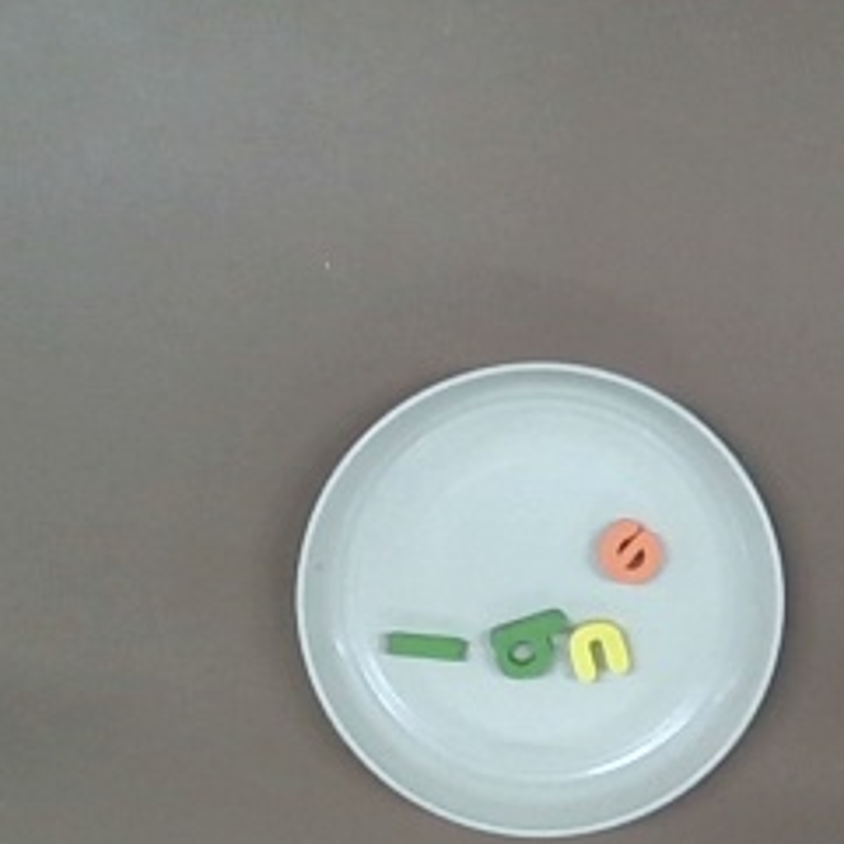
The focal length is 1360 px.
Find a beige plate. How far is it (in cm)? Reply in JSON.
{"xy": [481, 471], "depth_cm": 56.4}
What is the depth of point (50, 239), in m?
0.554
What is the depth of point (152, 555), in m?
0.576
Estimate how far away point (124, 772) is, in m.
0.592
